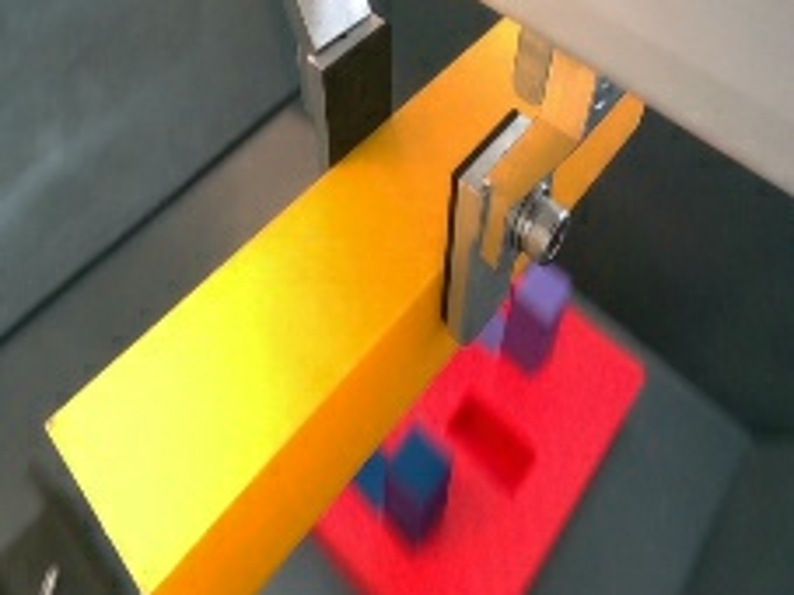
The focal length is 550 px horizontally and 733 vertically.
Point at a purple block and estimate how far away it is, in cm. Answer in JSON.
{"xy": [543, 295], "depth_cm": 37.3}
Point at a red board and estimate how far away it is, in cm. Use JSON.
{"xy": [526, 449], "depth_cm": 39.6}
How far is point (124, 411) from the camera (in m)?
0.119
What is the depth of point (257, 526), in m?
0.124
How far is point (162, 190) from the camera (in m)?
0.562
